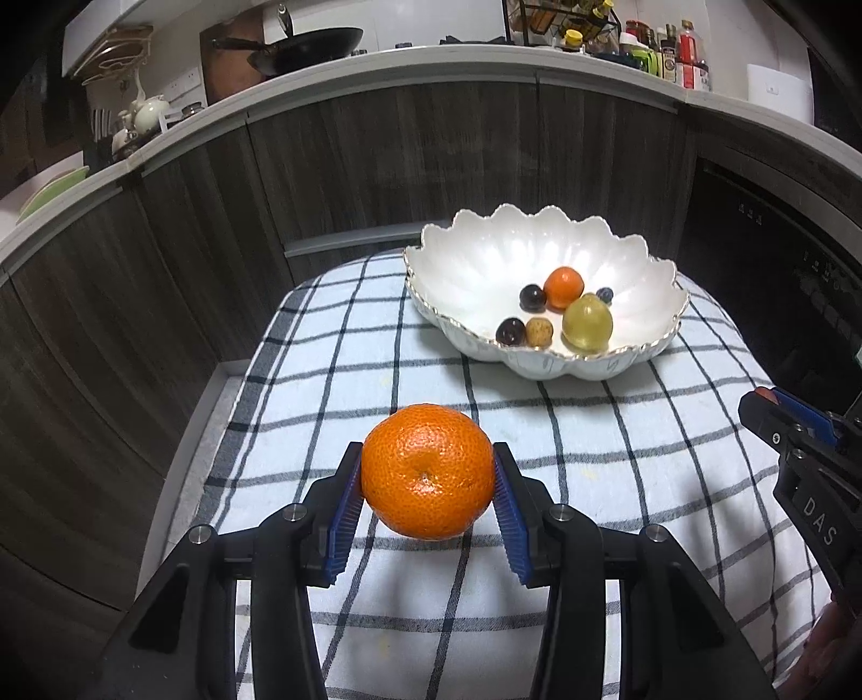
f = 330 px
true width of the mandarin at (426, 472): 0.042m
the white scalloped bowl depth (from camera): 0.370m
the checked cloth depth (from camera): 0.207m
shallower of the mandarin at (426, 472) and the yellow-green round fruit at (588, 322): the mandarin
